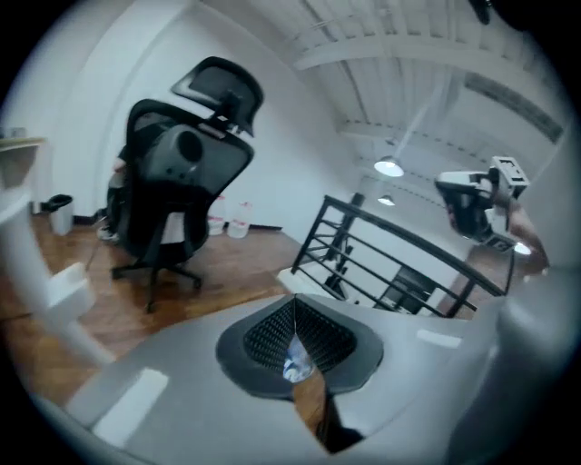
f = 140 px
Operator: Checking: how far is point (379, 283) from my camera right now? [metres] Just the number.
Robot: 5.079
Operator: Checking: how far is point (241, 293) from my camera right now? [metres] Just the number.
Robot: 1.019
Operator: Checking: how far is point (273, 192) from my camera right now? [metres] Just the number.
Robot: 2.451
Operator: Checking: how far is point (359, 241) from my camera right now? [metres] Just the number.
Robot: 1.079
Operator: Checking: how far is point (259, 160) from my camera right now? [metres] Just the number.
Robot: 1.931
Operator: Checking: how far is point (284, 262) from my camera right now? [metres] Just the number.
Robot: 1.816
